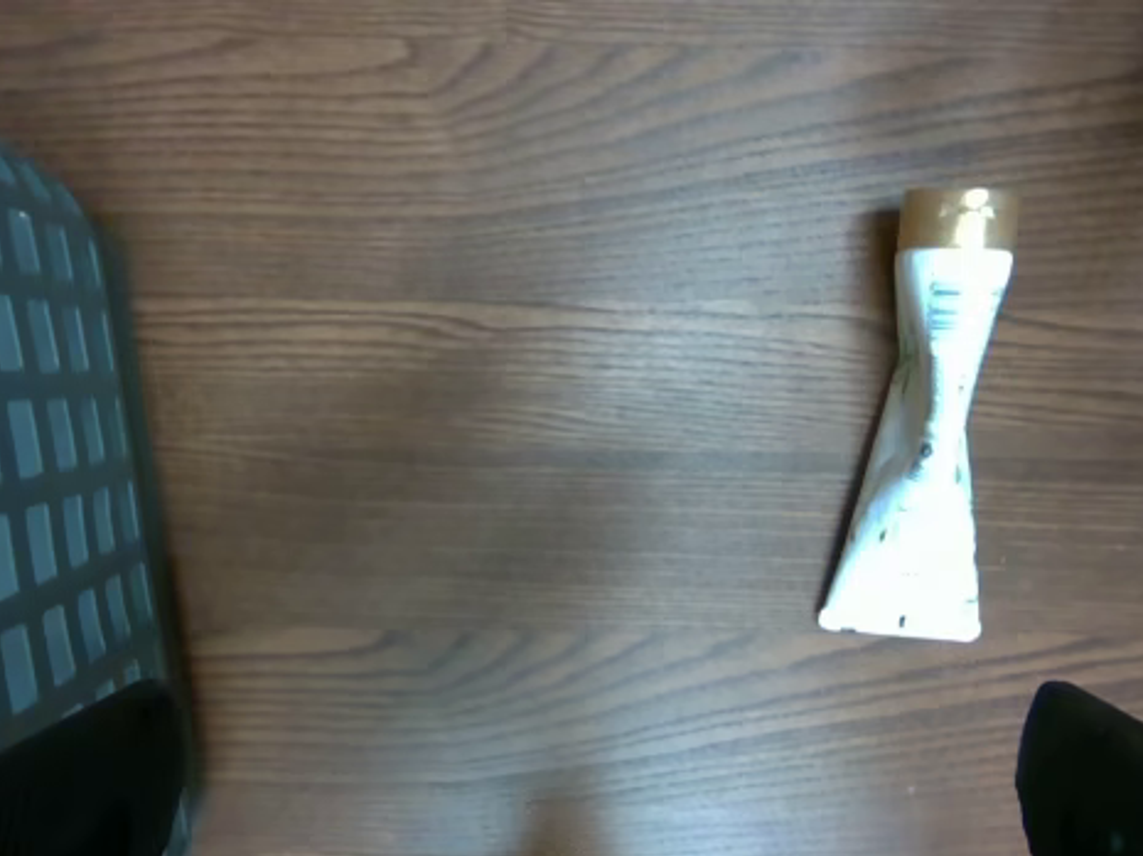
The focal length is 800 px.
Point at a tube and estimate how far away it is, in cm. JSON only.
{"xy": [905, 586], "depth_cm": 37.4}
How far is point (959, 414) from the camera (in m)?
0.352
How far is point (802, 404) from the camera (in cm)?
39.2
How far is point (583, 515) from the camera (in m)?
0.397
